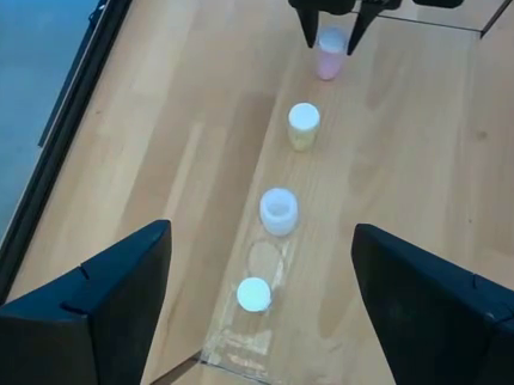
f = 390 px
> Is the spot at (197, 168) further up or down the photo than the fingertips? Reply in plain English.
In the photo, the spot at (197, 168) appears further up.
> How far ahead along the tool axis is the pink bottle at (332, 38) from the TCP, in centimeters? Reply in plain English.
The remaining forward travel before the fingers are even with the pink bottle at (332, 38) is 30 centimeters.
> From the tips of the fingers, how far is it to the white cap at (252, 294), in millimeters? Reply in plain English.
Right now, the white cap at (252, 294) is 212 millimeters from the gripper tips.
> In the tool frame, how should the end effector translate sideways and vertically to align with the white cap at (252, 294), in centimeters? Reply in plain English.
To center the white cap at (252, 294) on the tool axis, the gripper moves 1 centimeter to the right and 14 centimeters down.
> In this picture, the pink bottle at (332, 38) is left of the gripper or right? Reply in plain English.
In the photo, the pink bottle at (332, 38) is found to the right of the gripper.
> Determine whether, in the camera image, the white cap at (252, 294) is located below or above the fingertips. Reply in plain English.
In the camera image, the white cap at (252, 294) is below the fingertips.
